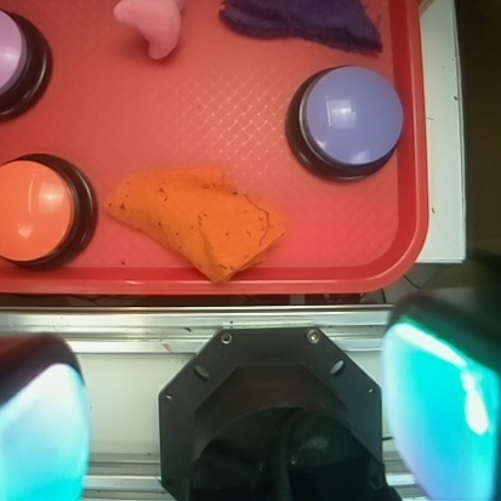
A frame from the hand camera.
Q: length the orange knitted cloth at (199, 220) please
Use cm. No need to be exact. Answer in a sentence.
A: The maximum extent of the orange knitted cloth at (199, 220) is roughly 11 cm.
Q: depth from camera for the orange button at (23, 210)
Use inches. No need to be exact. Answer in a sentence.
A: Seen from the camera, the orange button at (23, 210) lies at a depth of 11 in.
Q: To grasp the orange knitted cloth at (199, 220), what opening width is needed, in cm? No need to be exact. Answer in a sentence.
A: To grasp the orange knitted cloth at (199, 220), the gripper must open about 7 cm.
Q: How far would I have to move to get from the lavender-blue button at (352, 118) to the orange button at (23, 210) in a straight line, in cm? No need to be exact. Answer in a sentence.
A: The vector from the lavender-blue button at (352, 118) to the orange button at (23, 210) has a length of 24 cm.
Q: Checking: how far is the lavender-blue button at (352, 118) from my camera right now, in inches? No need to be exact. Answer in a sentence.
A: The lavender-blue button at (352, 118) lies at roughly 11 in from the camera.
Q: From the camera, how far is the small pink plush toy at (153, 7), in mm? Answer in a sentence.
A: Along the camera's viewing axis, the small pink plush toy at (153, 7) is 272 mm out.
